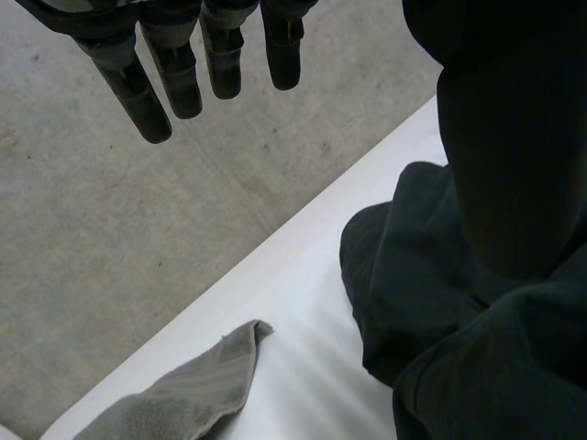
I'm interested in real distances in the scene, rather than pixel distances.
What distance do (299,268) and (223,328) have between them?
14.5 cm

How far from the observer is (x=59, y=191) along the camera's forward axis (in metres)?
0.601

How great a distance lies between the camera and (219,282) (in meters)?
0.707

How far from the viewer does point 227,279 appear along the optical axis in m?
0.698

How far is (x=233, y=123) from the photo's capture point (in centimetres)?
70.5

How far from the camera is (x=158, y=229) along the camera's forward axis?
26.38 inches

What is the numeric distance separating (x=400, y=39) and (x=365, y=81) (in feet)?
0.462

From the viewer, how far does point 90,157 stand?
24.19 inches

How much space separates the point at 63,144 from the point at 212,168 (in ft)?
0.818

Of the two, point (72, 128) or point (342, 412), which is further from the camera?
point (72, 128)

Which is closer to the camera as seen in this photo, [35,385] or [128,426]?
[128,426]

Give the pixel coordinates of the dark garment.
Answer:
(431, 313)

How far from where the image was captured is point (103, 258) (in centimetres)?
63.8

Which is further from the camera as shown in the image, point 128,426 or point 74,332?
point 74,332

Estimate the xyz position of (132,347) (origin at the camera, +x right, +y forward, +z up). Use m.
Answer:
(-0.304, 0.671, -0.235)

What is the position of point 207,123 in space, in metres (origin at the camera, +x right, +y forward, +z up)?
(-0.165, 0.686, 0.191)

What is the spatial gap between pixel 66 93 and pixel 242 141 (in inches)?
12.05

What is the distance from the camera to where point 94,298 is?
63.8cm
